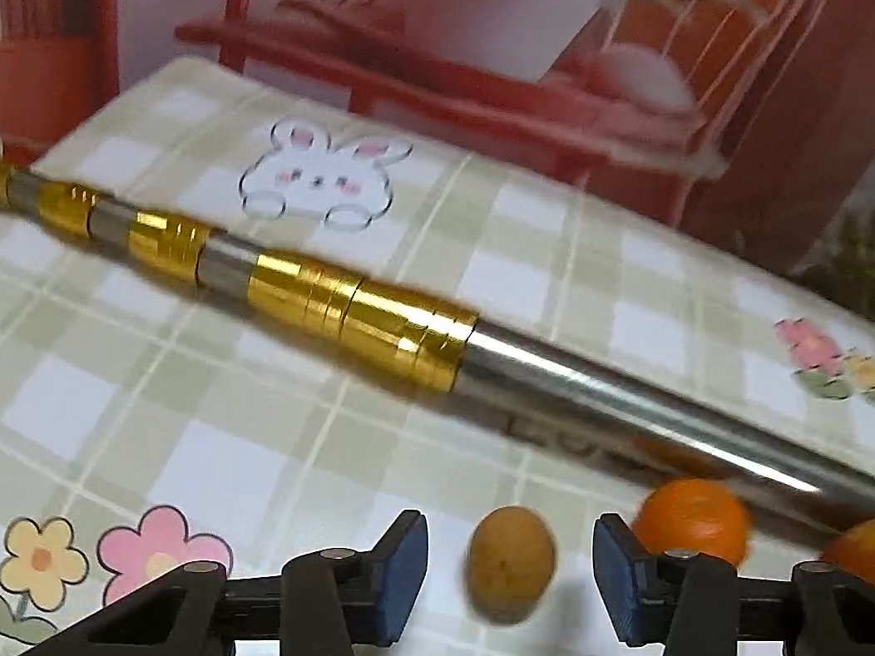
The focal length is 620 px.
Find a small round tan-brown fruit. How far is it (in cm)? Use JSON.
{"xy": [510, 574], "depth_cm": 16.0}
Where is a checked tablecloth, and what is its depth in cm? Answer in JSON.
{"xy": [104, 389], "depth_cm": 17.3}
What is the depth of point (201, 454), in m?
0.172
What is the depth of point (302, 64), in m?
0.422
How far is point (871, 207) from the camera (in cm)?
45.8
